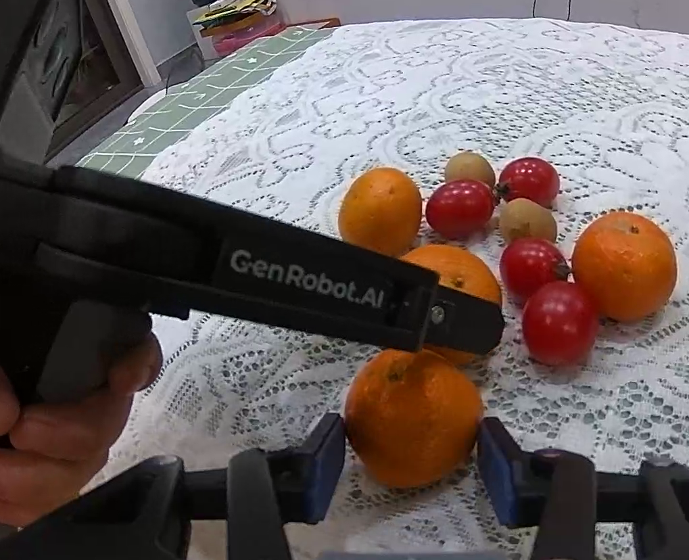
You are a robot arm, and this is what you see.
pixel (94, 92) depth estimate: 2551 mm
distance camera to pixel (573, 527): 65 mm
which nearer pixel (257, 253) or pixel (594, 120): Pixel (257, 253)
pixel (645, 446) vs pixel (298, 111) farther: Pixel (298, 111)
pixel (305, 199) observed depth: 322 mm
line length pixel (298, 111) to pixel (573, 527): 427 mm
